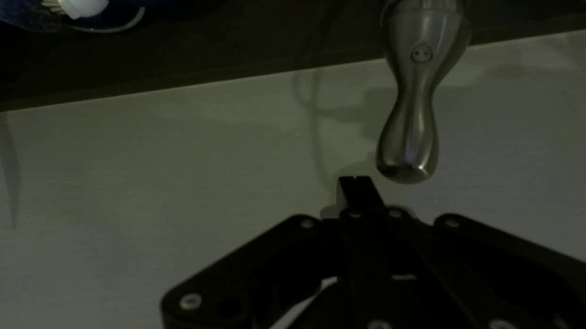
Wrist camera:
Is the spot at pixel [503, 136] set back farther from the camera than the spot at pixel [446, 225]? Yes
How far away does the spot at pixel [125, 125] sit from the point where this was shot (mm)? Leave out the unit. 363
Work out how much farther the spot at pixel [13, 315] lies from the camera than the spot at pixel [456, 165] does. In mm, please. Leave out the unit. 54
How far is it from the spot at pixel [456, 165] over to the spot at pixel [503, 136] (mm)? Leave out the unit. 43
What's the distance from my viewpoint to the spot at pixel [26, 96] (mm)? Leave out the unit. 387
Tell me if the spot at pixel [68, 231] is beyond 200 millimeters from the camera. Yes
